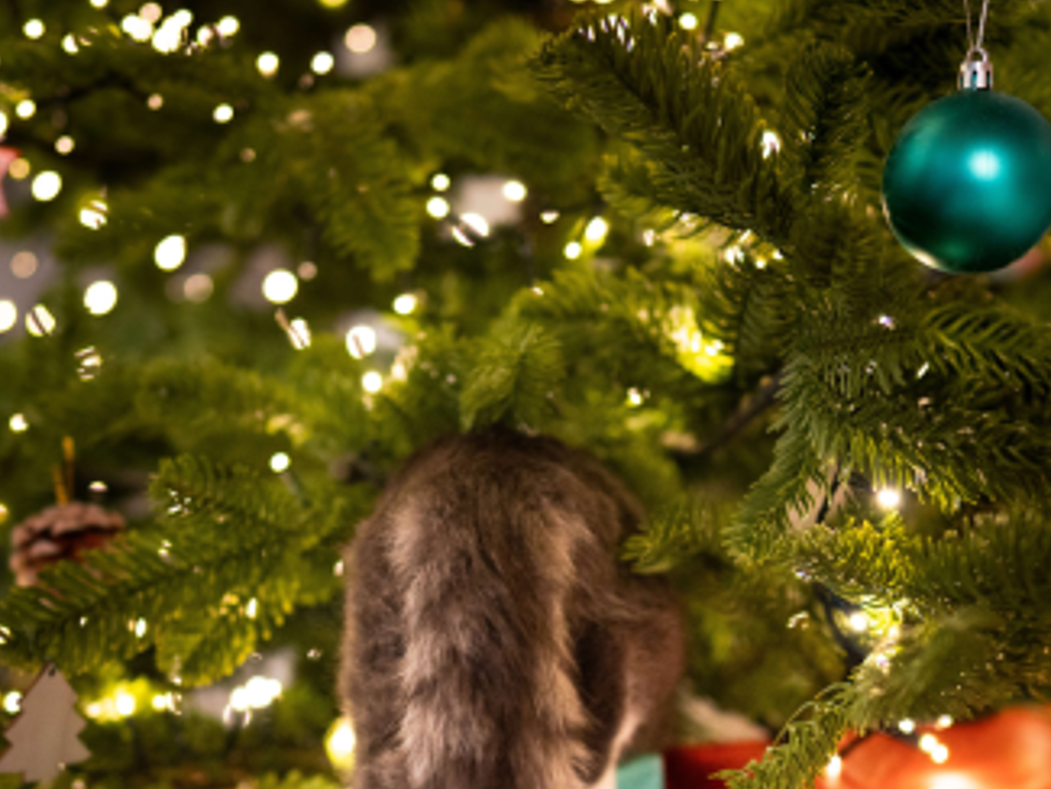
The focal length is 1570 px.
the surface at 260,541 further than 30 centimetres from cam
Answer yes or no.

yes

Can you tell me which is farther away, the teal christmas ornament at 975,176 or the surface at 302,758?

the surface at 302,758

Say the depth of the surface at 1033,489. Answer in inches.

19.9 inches

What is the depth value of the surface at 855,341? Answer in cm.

50.8 centimetres

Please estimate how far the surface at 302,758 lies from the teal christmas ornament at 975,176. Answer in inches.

17.6 inches

